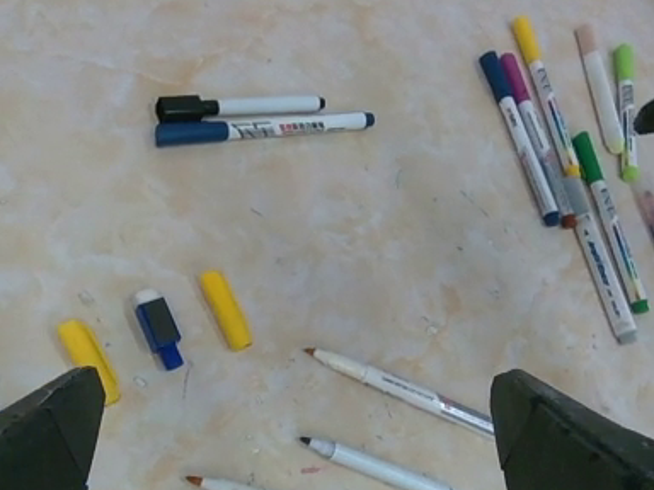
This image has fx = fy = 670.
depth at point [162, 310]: 31 cm
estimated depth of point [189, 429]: 30 cm
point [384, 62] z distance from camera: 47 cm
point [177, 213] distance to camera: 35 cm
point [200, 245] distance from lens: 35 cm
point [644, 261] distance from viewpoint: 49 cm
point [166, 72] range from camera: 39 cm
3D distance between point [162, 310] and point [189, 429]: 6 cm
